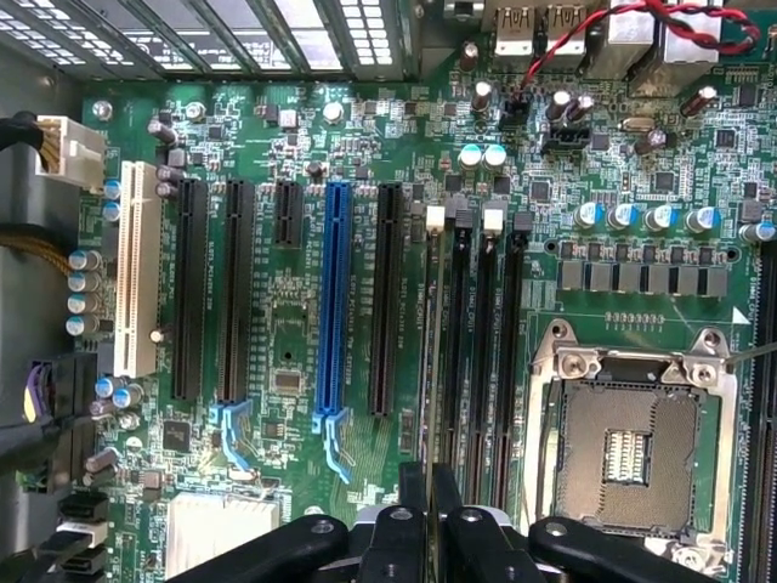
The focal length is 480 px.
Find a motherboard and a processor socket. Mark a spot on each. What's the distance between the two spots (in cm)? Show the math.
Motherboard: pixel (291, 352), depth ≈ 19.7 cm
Processor socket: pixel (625, 450), depth ≈ 18.3 cm
Gap in the image plane ≈ 13.6 cm
Depth gap = 19.7 - 18.3 = 1.4 cm
Total distance = √(gap in the image plane² + depth gap²) = √(13.6² + 1.4²) = 13.7 cm
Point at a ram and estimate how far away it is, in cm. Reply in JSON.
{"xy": [427, 364], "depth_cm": 19.0}
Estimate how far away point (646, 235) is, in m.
0.181
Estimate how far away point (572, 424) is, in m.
0.185
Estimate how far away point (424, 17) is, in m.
0.171
